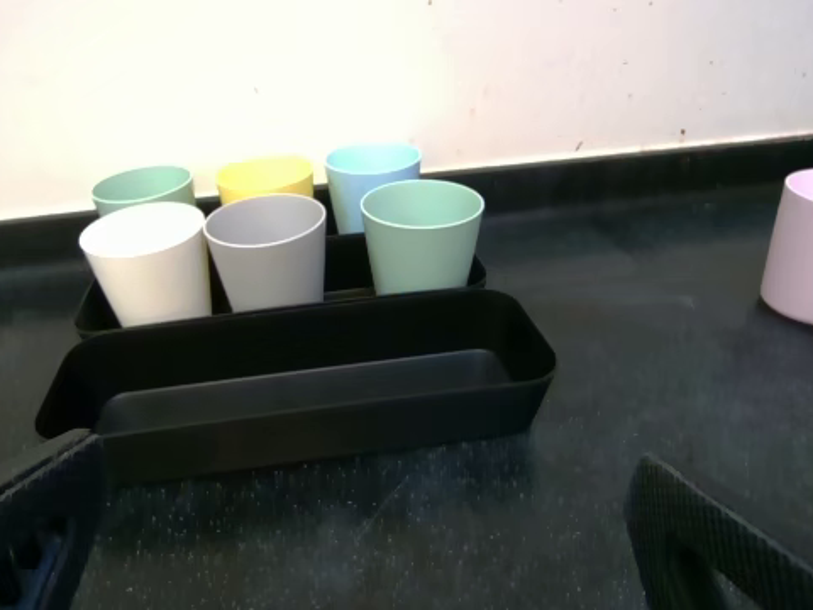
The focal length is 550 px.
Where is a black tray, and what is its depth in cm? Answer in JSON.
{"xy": [261, 388], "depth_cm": 33.7}
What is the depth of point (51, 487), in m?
0.088
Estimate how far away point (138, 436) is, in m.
0.256
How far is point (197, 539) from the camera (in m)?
0.251
